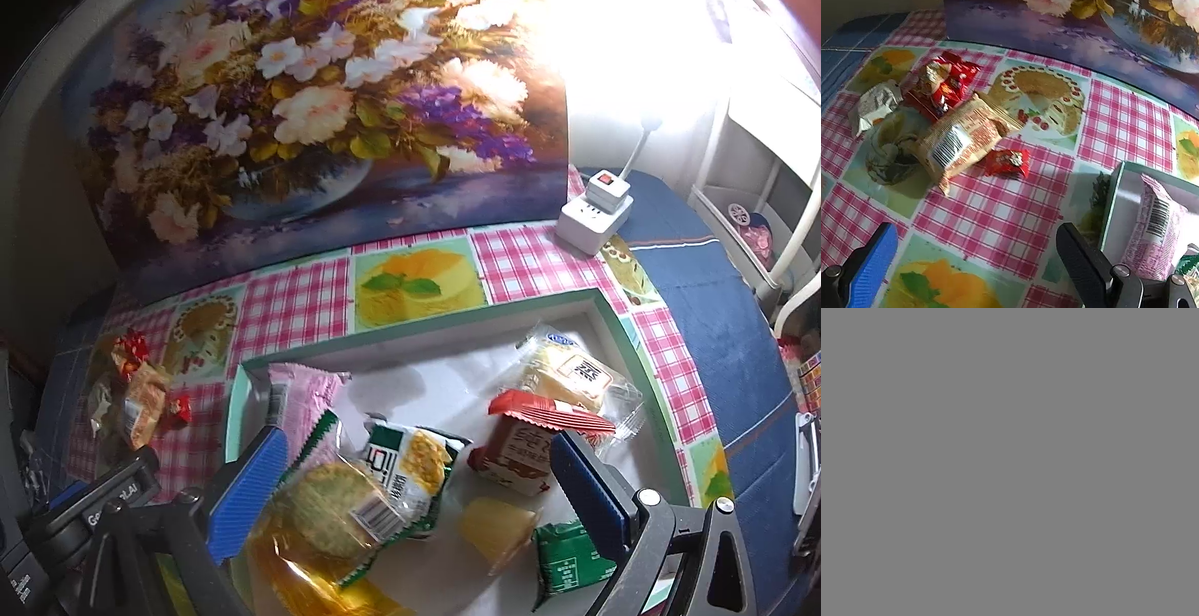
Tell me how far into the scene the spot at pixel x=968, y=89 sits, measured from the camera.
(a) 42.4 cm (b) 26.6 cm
b
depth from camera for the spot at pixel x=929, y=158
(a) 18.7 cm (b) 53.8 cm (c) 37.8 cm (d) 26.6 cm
a
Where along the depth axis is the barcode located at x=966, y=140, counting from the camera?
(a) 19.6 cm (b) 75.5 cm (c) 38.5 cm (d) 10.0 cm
a
